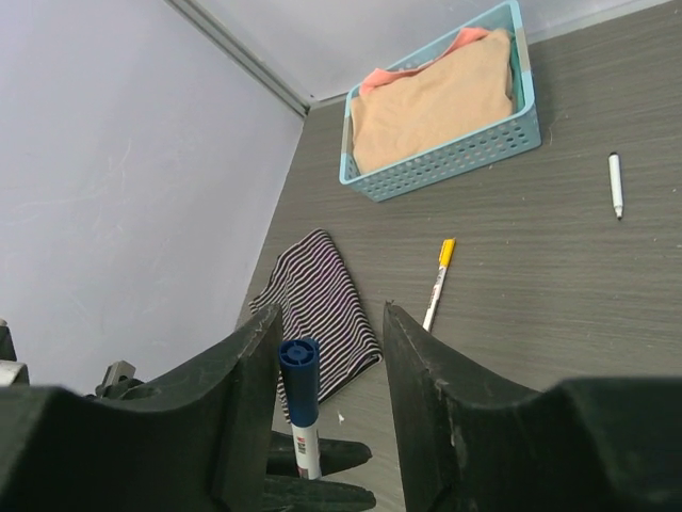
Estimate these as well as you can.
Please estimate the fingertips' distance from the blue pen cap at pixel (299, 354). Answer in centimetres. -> 2.6 cm
